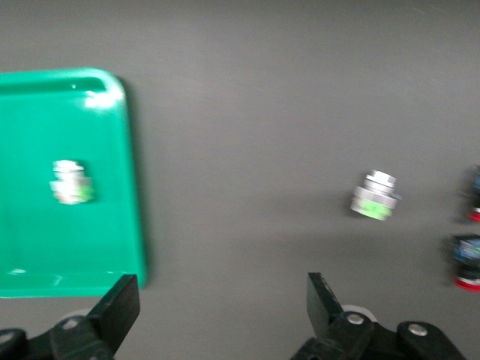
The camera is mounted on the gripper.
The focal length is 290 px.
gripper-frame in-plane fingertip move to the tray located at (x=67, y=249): left 27.0 centimeters; down 7.0 centimeters
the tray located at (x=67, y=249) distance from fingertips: 40.4 centimeters
